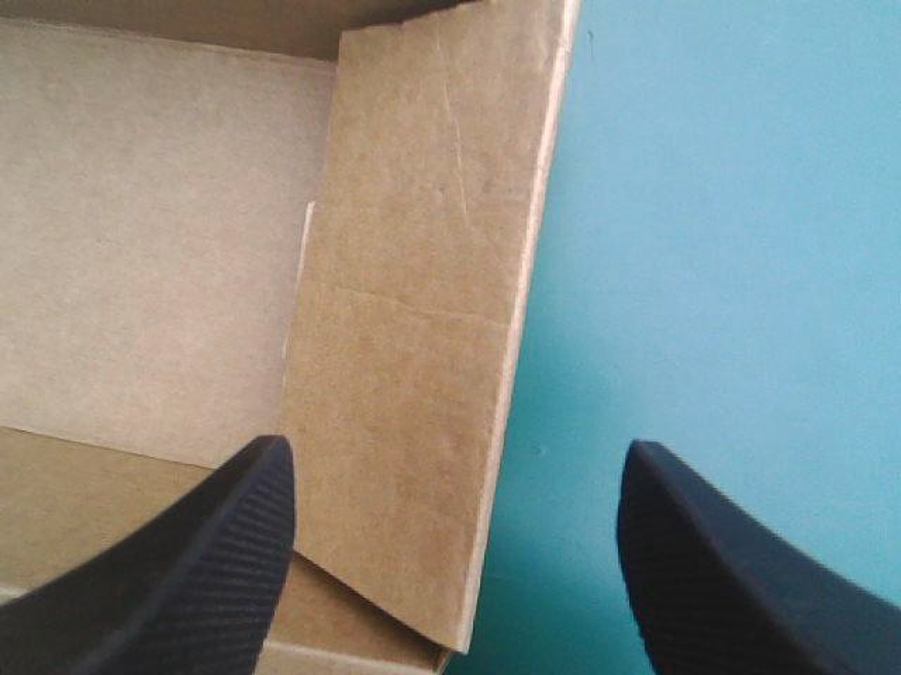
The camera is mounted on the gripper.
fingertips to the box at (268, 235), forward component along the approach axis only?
Approximately 0.182 m.
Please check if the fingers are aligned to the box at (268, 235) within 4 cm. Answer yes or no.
No.
